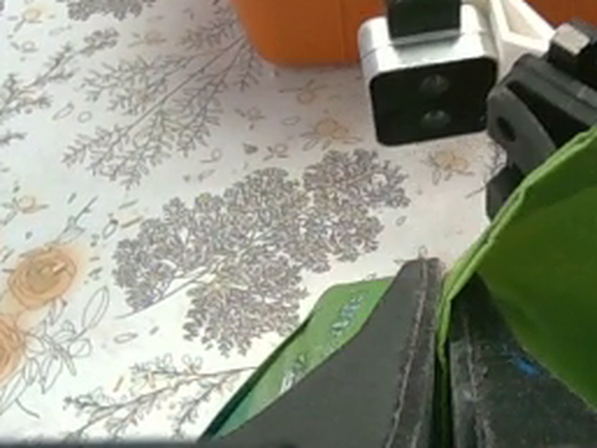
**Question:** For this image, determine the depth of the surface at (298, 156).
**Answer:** I'd estimate 43.1 centimeters.

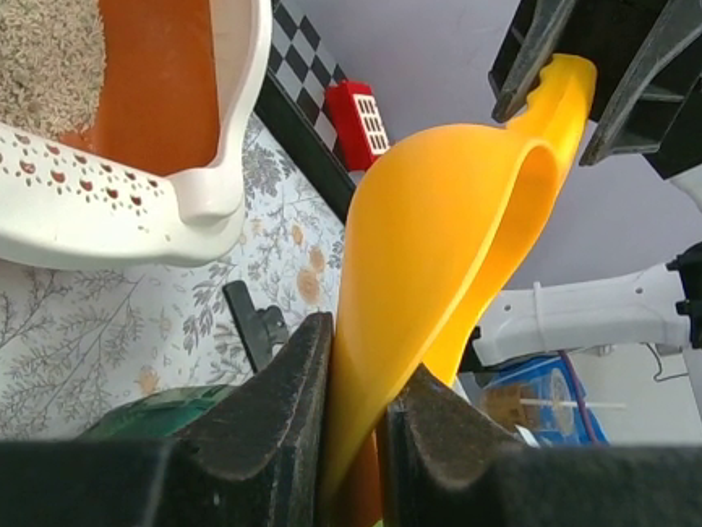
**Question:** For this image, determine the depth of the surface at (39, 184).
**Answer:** I'd estimate 29.3 centimeters.

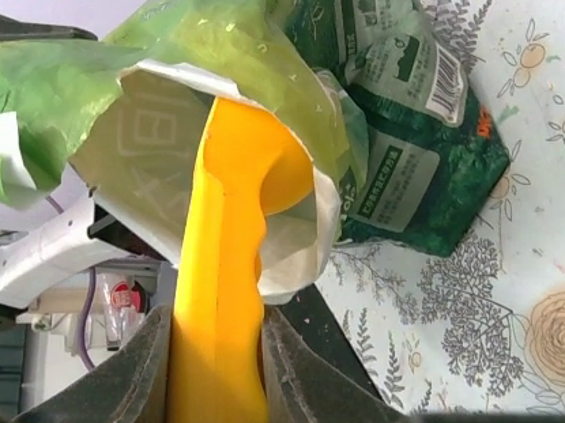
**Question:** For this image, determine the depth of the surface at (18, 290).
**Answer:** I'd estimate 56.3 centimeters.

